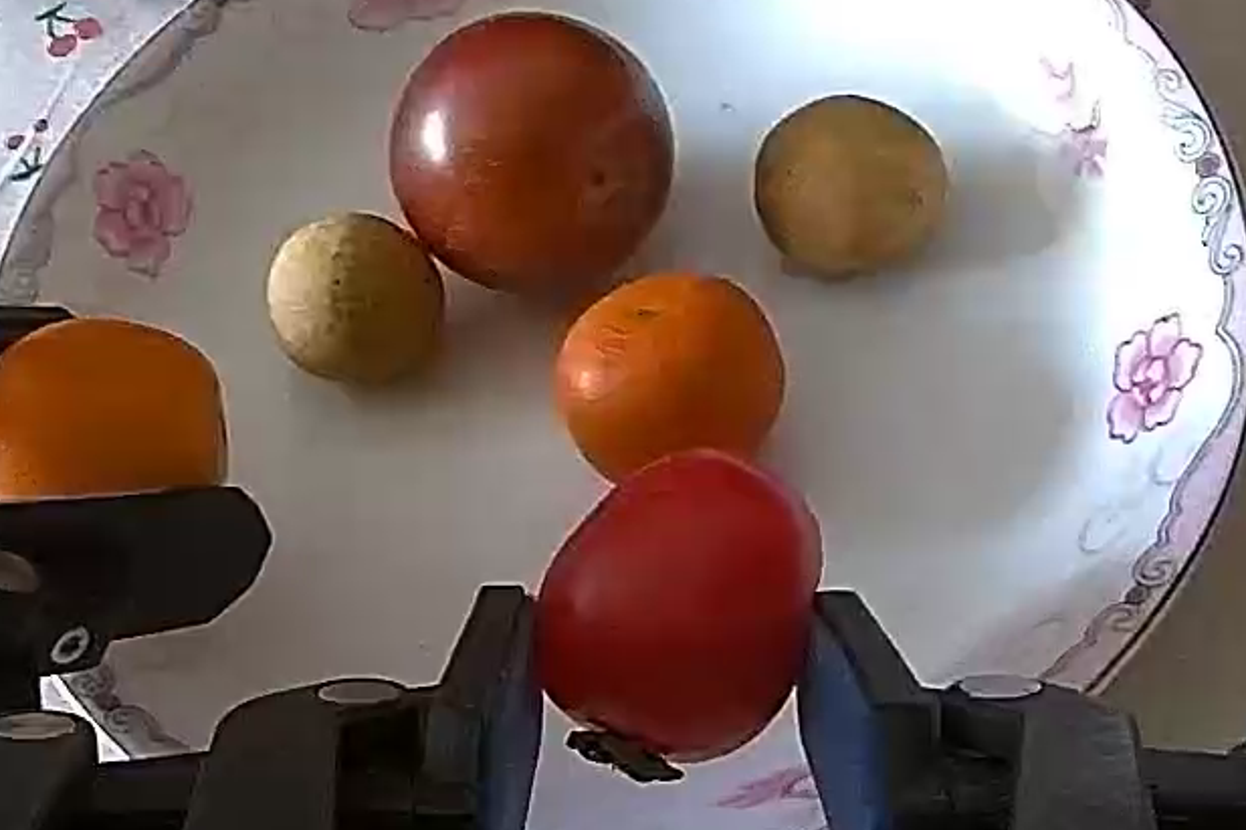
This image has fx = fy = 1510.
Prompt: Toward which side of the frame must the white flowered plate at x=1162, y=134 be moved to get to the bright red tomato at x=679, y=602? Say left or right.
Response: left

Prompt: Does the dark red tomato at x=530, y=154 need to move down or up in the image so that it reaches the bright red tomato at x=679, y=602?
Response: down

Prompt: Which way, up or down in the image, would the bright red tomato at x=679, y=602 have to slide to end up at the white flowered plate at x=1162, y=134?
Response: up

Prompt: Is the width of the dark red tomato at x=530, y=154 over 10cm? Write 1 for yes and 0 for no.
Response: 0

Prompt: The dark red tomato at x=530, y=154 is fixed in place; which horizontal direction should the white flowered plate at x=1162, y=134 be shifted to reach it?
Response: left

